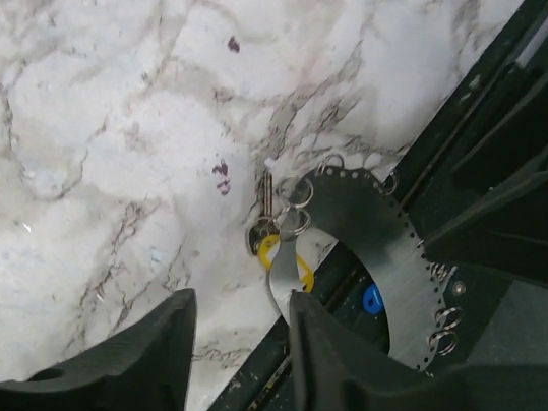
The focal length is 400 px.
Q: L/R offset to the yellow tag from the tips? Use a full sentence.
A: With respect to the gripper tips, the lateral displacement of the yellow tag is 13 mm right.
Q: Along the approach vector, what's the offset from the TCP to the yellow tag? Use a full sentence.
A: Along the tool axis, the yellow tag sits beyond the tool tip by 87 mm.
